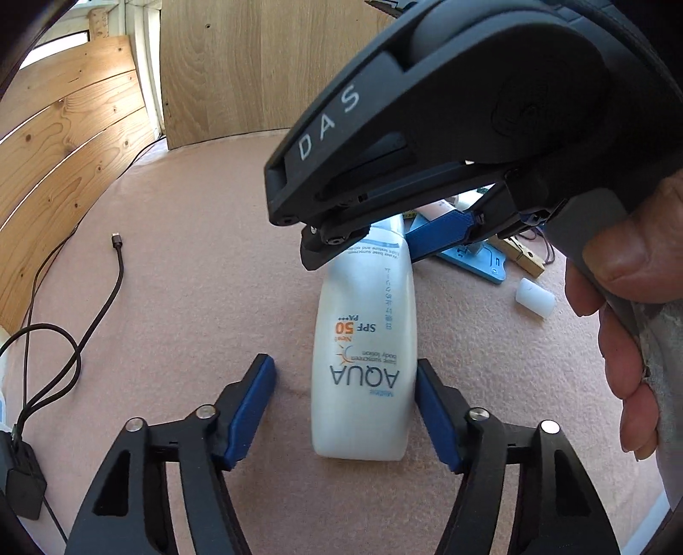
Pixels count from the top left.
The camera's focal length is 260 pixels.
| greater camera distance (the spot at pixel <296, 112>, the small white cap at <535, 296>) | The spot at pixel <296, 112>. |
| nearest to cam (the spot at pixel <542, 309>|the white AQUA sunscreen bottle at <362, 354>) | The white AQUA sunscreen bottle at <362, 354>. |
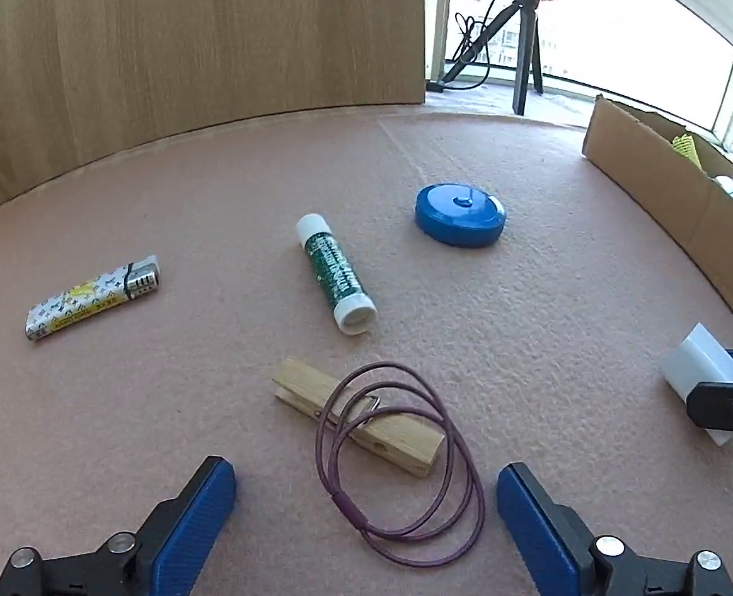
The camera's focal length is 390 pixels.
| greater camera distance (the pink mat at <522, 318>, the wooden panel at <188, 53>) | The wooden panel. |
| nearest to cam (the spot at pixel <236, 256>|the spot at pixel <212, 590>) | The spot at pixel <212, 590>. |
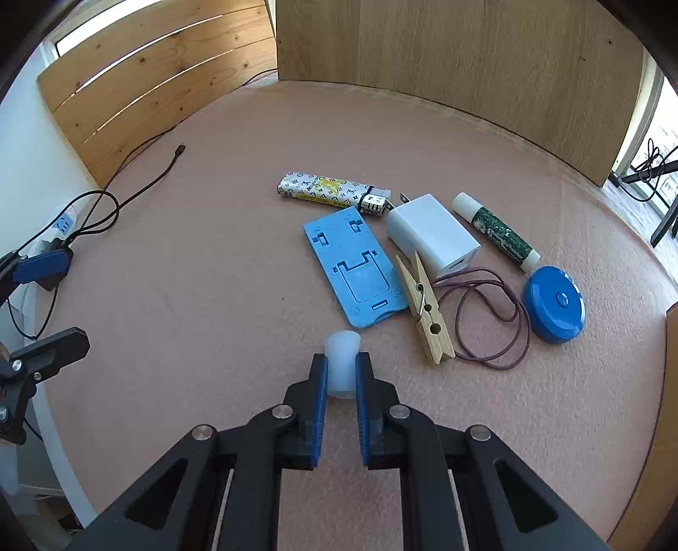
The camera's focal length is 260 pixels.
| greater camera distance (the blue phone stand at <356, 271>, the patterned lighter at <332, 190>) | The patterned lighter. |
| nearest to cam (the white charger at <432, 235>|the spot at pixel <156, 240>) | The white charger at <432, 235>. |
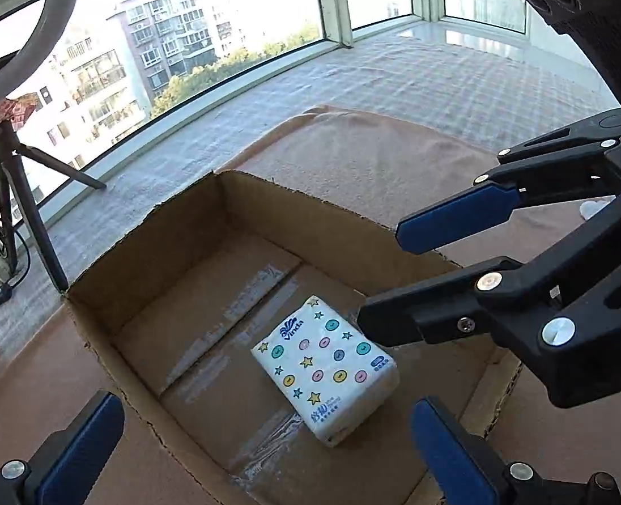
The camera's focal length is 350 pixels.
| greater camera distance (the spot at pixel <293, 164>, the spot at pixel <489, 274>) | The spot at pixel <293, 164>. |
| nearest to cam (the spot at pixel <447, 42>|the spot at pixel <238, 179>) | The spot at pixel <238, 179>. |
